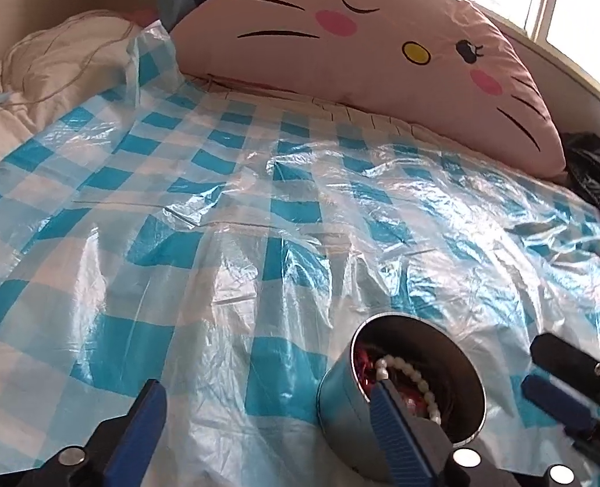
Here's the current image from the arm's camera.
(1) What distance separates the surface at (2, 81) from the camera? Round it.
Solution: 45 centimeters
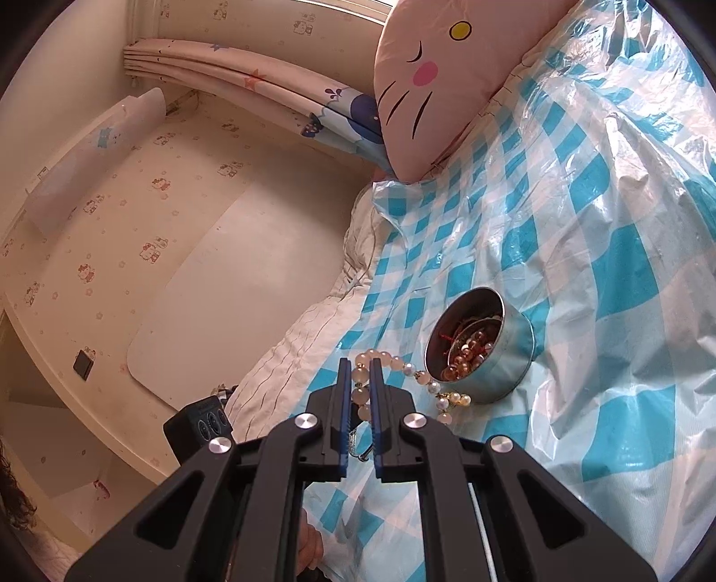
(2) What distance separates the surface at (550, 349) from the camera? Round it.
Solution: 17 centimeters
